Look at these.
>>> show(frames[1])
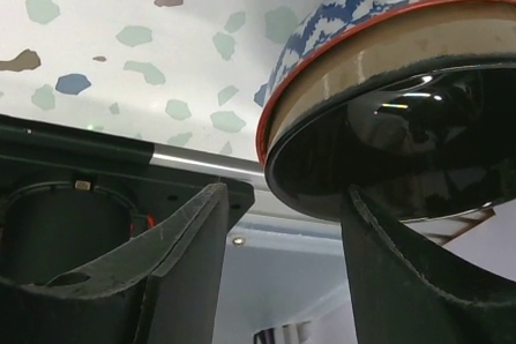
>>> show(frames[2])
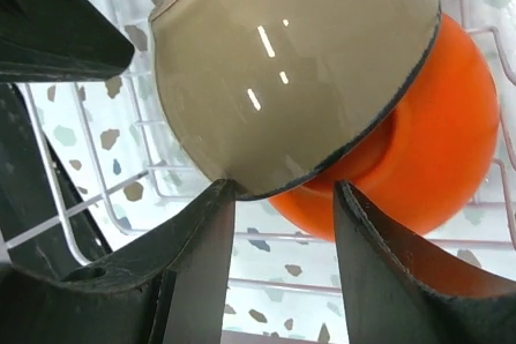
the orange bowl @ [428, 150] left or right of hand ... right
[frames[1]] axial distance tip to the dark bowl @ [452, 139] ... 4.1 centimetres
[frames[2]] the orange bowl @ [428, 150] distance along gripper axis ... 1.7 centimetres
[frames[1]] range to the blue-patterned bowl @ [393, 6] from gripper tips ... 6.6 centimetres
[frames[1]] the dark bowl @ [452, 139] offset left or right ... right: 7.2 centimetres
